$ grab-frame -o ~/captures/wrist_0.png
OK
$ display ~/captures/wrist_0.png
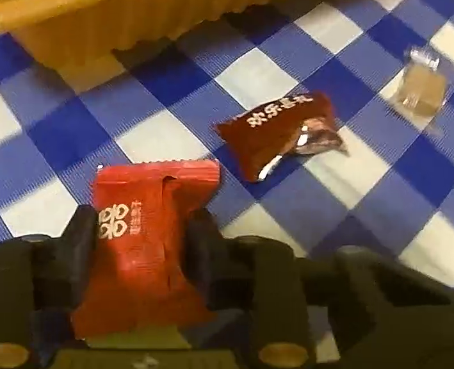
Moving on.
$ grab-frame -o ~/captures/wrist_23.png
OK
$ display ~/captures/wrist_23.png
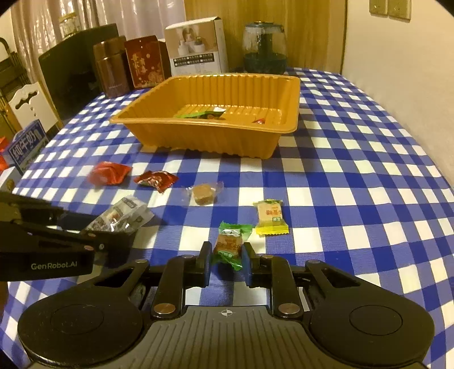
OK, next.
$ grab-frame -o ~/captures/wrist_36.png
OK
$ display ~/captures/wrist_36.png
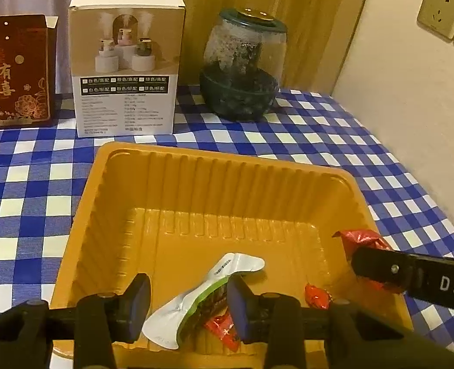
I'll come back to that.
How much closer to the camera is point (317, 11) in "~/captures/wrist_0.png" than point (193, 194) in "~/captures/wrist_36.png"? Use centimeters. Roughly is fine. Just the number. 10
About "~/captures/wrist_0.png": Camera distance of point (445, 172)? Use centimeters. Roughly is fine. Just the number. 20
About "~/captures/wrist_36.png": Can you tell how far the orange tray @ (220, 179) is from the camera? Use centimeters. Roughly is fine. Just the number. 33
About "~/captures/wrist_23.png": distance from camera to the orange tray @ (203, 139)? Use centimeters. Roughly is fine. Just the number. 28
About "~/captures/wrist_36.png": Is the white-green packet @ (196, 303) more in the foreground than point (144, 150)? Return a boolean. True
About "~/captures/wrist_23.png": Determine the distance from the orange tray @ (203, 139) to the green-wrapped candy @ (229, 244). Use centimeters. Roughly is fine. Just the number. 18
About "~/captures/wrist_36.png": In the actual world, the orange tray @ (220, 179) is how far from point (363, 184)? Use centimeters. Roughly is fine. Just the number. 26
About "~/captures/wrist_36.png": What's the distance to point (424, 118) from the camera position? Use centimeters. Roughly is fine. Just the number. 50
